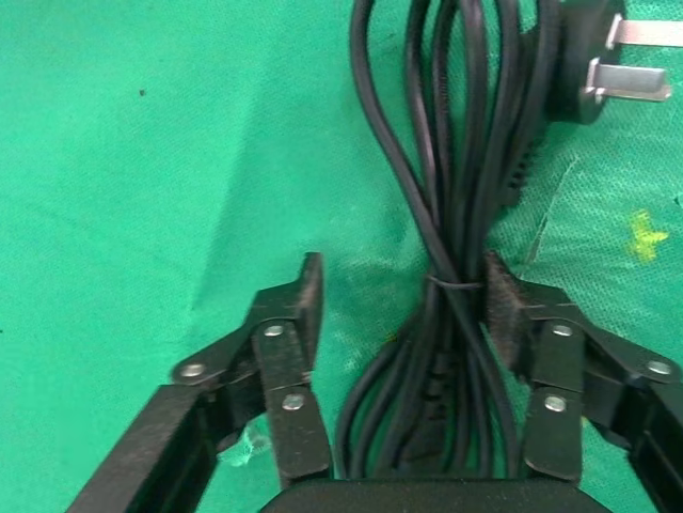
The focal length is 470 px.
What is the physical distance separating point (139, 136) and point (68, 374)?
0.375 feet

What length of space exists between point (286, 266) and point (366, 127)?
0.196 ft

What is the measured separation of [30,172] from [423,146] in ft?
0.587

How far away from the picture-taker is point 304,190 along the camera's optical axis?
175 mm

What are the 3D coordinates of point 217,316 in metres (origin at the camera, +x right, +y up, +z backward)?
(-0.050, -0.024, -0.192)

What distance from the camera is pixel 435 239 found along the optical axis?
14.8 centimetres

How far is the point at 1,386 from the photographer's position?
234mm

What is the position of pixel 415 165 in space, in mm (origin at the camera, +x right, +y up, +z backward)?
(26, 32, -163)

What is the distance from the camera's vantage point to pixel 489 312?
146 mm

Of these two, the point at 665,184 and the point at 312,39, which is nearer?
the point at 665,184

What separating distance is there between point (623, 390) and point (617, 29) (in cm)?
9.6

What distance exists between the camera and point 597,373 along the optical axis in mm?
107

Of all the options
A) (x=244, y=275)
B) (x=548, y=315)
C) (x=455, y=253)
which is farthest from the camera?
(x=244, y=275)

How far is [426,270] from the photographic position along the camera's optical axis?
163mm

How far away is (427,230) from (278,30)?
3.71 inches

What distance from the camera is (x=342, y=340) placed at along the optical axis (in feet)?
0.575

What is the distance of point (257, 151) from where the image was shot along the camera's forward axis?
18.0 cm

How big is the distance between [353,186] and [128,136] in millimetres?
100

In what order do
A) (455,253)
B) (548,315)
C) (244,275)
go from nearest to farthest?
(548,315), (455,253), (244,275)

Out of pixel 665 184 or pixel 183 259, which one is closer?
pixel 665 184

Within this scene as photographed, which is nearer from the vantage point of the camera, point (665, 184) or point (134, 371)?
point (665, 184)

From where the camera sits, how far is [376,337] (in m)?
0.171

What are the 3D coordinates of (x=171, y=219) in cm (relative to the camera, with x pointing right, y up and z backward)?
(-6.9, 1.5, -19.5)
